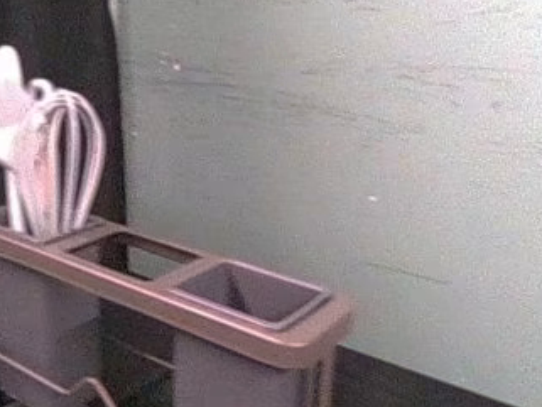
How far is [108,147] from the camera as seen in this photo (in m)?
1.019

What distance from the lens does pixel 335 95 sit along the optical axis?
853 millimetres

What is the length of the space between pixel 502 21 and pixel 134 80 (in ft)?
1.749

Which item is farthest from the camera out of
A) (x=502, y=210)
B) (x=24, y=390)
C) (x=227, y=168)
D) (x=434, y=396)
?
(x=227, y=168)

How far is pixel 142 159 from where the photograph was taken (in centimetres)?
104.4

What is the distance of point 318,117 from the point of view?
871mm

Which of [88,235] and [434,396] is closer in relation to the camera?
[88,235]

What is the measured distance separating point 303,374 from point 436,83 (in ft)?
1.814

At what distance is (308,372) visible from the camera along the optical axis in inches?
12.24

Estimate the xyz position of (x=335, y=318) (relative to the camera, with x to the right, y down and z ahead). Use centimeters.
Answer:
(2.8, 5.1, 30.1)

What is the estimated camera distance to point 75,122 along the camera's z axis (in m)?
0.371

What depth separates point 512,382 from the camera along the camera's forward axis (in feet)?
2.742

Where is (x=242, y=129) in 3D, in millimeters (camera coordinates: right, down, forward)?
(-42, -104, 935)

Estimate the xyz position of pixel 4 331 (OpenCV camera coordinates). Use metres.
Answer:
(-0.164, 0.079, 0.394)

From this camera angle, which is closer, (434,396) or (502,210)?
(434,396)

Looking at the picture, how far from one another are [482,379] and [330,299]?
1.997ft

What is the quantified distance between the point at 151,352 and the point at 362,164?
1.325 ft

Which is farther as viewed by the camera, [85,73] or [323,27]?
[85,73]

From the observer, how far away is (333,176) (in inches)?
34.79

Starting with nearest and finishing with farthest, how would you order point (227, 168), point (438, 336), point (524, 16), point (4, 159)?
1. point (4, 159)
2. point (524, 16)
3. point (438, 336)
4. point (227, 168)

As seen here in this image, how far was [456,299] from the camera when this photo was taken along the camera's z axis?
843mm

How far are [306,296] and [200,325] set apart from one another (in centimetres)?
5.7

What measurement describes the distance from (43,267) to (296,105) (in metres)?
0.582
